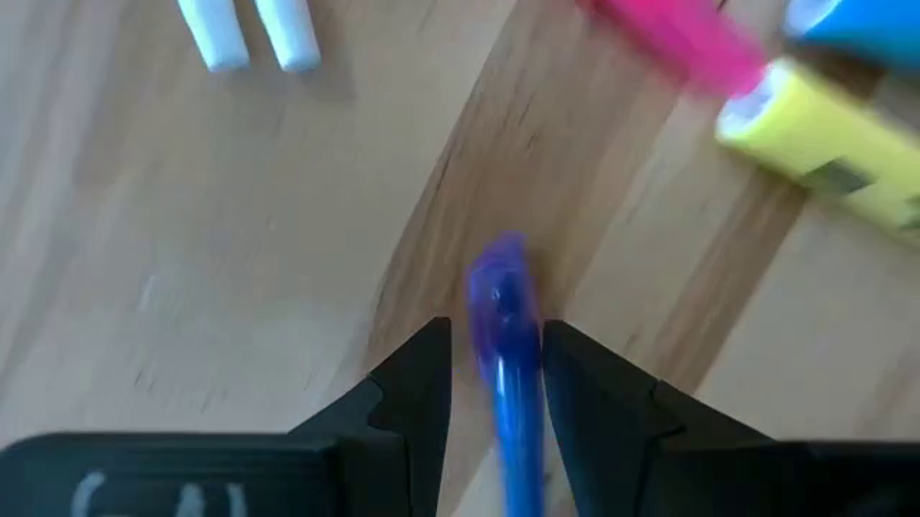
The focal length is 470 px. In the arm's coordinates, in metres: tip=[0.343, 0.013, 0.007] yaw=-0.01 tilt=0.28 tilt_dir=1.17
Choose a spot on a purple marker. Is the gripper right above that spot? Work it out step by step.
Purple marker: at (502, 345)
Spot straight below the gripper: (506, 344)
Gap right in the picture ≈ -0.002 m
Gap up in the picture ≈ 0.000 m
Picture right, in the arm's axes = (cos(yaw), sin(yaw)) = (cos(-0.01), sin(-0.01)) = (1.000, -0.010)
Picture up, in the arm's axes = (-sin(yaw), cos(yaw)) = (0.010, 1.000)
Move = gap right × picture right + gap up × picture up = -0.002 × (1.000, -0.010) + 0.000 × (0.010, 1.000) = (-0.002, 0.000) m
New position = tip + move = (0.343, 0.013) + (-0.002, 0.000) = (0.341, 0.013) m
Distance to move = √((-0.002)² + 0.000²) = 0.002 m
Lined up (within 0.02 m)? 0.002 < 0.02, so yes
